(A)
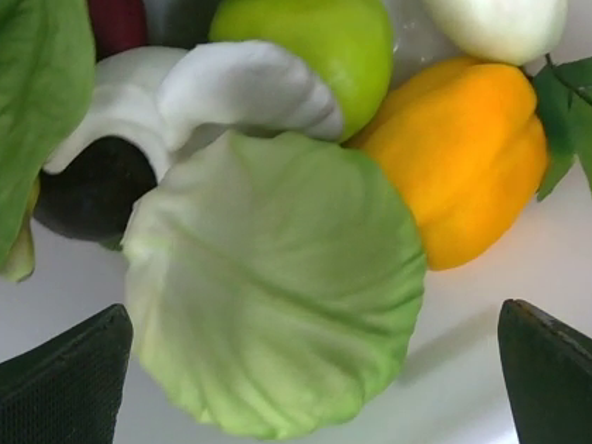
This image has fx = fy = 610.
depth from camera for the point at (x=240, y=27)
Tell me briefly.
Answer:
Maybe 8.6 inches.
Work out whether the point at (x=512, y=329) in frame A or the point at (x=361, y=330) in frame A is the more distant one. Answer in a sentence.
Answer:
It's the point at (x=361, y=330) in frame A.
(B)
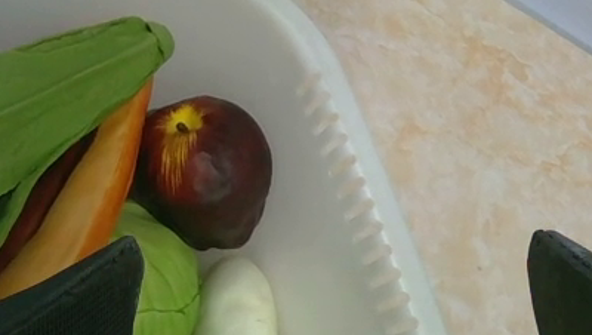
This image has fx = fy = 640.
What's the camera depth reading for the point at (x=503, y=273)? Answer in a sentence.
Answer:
It's 20.0 inches away.
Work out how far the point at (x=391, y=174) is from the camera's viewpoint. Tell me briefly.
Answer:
Roughly 19.9 inches from the viewpoint.
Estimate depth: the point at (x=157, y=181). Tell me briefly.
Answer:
Somewhere near 13.0 inches.
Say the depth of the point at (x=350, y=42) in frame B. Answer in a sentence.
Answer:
It's roughly 21.4 inches from the lens.
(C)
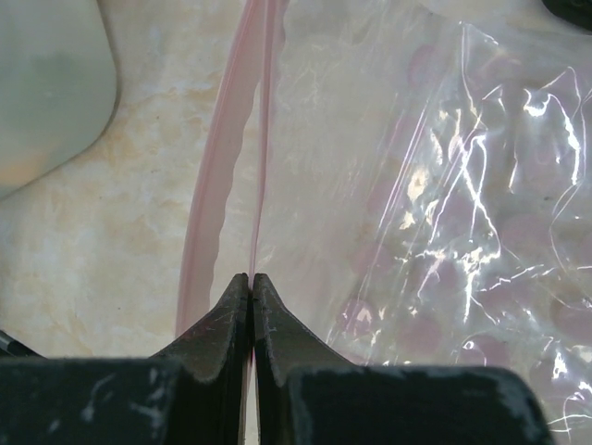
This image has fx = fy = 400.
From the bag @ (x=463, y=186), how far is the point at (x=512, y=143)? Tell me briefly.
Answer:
Looks like 1.5 inches.
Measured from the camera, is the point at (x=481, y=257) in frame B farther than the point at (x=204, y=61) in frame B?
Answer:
yes
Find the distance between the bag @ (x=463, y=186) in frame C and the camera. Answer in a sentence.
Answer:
It's about 10.5 inches away.
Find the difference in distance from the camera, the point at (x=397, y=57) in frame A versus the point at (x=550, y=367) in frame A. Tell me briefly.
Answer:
Approximately 6.6 inches.
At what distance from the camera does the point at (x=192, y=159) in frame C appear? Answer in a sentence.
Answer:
The point at (x=192, y=159) in frame C sits about 12.6 inches away.
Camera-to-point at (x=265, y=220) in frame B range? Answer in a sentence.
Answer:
I'd estimate 15.0 inches.
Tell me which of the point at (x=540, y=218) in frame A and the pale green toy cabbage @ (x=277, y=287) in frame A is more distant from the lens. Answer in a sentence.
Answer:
The point at (x=540, y=218) in frame A is farther.
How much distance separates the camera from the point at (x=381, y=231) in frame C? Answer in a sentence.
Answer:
It's 10.9 inches away.
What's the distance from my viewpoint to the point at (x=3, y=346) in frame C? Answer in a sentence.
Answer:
It's 14.5 inches away.
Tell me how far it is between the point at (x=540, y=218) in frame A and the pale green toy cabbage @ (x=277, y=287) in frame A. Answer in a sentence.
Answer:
I get 5.4 inches.
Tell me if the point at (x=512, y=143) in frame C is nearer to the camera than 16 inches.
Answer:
yes
